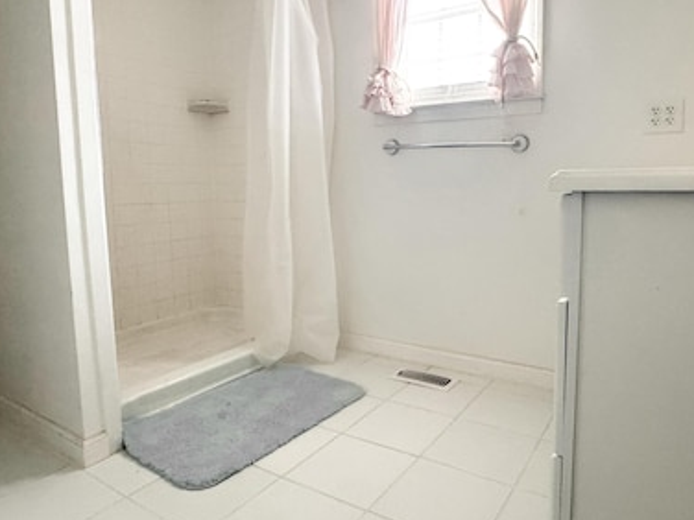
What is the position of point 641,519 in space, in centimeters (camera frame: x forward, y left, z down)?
(61, -42, 36)

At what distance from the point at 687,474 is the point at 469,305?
4.33 ft

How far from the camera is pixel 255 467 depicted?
4.49 feet

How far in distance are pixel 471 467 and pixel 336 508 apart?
415 mm

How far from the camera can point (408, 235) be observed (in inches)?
78.8

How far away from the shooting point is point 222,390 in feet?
6.08

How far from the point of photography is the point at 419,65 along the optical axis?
1.88 meters

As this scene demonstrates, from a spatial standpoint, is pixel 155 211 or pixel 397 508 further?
pixel 155 211

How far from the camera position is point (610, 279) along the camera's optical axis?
0.60 m

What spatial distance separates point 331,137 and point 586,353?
173 centimetres

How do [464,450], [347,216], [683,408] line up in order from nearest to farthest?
[683,408] → [464,450] → [347,216]

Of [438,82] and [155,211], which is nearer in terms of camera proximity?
[438,82]

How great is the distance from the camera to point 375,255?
6.95 ft

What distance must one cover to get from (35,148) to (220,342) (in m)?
1.25

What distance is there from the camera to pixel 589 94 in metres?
1.50

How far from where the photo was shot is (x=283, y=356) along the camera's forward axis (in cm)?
211

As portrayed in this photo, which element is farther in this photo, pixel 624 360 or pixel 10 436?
pixel 10 436

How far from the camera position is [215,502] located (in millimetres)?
1230

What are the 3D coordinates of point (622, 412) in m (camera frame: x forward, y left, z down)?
(0.61, -0.39, 0.21)

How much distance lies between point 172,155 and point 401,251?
1.50 metres

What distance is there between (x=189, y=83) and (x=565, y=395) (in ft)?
8.75

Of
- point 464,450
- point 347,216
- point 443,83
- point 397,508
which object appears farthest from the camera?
point 347,216

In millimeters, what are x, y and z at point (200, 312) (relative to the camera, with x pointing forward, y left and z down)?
(2783, 875, 305)
